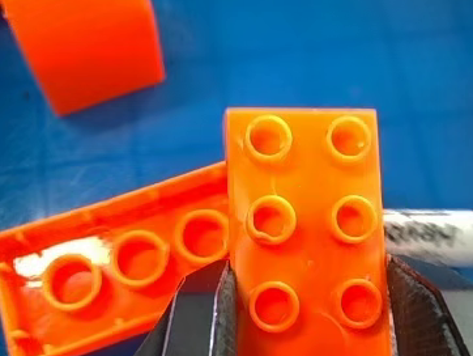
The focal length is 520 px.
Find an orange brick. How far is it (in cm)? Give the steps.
Location: (303, 166)
Endpoints: (236, 271), (385, 264)
Size in pixels = sqrt((385 - 236)^2 + (271 - 264)^2) = 149 px
Real size: about 2.8 cm
Distance from the camera = focal length * real size / size in pixels = 520 * 2.8 / 149 = 9.8 cm
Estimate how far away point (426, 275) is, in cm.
8.1
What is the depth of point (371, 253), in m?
0.096
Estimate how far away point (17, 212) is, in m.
0.141
